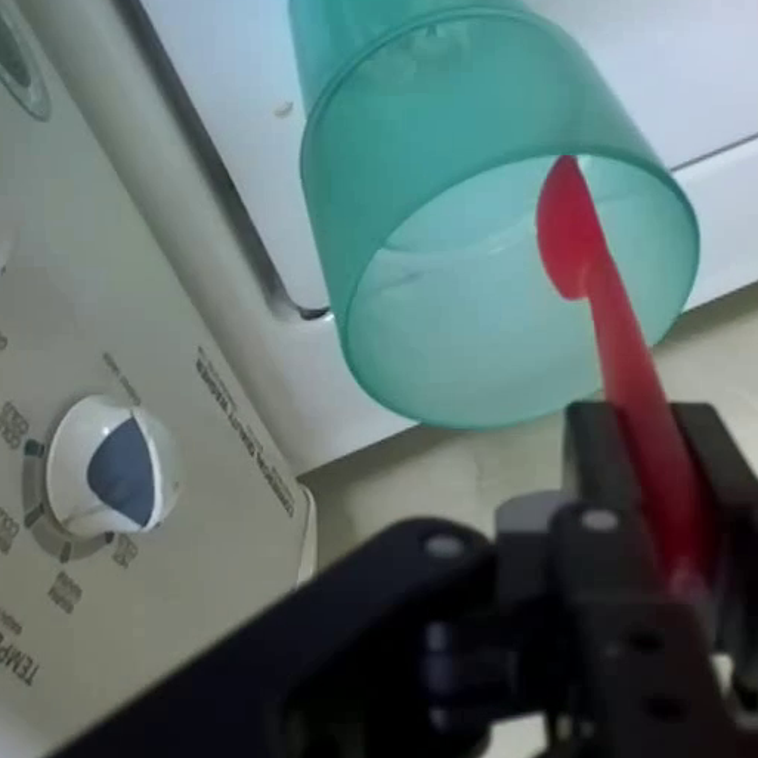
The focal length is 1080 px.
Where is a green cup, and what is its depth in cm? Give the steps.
Location: (458, 92)
Edges: (321, 255), (593, 65)
Apparent span = √((593 − 321)² + (255 − 65)²) = 332 px
Actual span ≈ 7.8 cm
Distance from the camera = focal length × actual span / apparent span = 1080 × 7.8 / 332 = 25.4 cm
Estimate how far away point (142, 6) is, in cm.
32.0
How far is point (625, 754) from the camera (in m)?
0.08
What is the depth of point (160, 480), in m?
0.29
